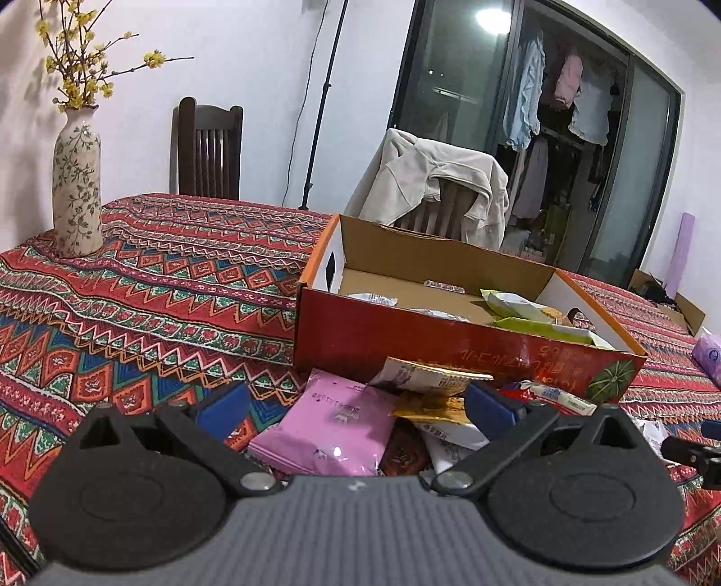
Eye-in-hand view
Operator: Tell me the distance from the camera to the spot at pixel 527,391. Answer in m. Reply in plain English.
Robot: It's about 0.19 metres away.
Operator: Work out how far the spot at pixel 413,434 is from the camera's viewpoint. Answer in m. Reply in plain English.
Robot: Depth: 0.21 metres.
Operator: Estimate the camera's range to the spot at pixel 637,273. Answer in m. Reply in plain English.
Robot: Roughly 2.07 metres from the viewpoint.
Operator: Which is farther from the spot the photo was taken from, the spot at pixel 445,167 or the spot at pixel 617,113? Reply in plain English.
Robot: The farther one is the spot at pixel 617,113.
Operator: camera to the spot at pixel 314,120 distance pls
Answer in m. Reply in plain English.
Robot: Approximately 1.58 metres.
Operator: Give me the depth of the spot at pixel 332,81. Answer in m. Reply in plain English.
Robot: The spot at pixel 332,81 sits about 1.51 metres away.
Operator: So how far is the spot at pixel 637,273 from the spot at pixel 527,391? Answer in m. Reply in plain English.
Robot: Roughly 2.90 metres.
